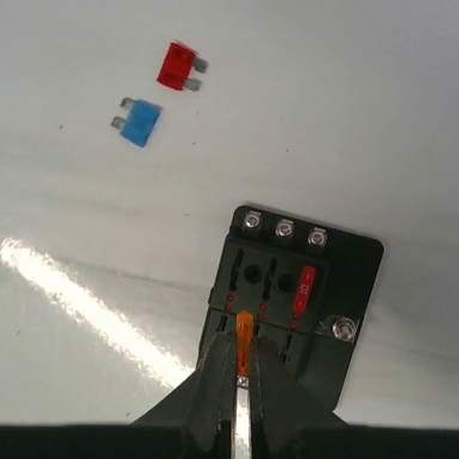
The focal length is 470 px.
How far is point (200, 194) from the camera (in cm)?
22.3
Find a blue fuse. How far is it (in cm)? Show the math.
Pixel: (136, 127)
Opposite edges: (126, 138), (143, 101)
Span in the image = sqrt((143 - 126)^2 + (138 - 101)^2) = 41 px
True span ≈ 1.9 cm
Distance = focal length * true span / span in the image = 470 * 1.9 / 41 = 21.8 cm
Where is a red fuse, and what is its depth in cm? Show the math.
Pixel: (181, 60)
Opposite edges: (176, 90), (191, 48)
Span in the image = sqrt((191 - 176)^2 + (90 - 48)^2) = 45 px
True span ≈ 1.9 cm
Distance = focal length * true span / span in the image = 470 * 1.9 / 45 = 19.8 cm
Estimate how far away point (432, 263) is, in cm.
21.4
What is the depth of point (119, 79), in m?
0.220
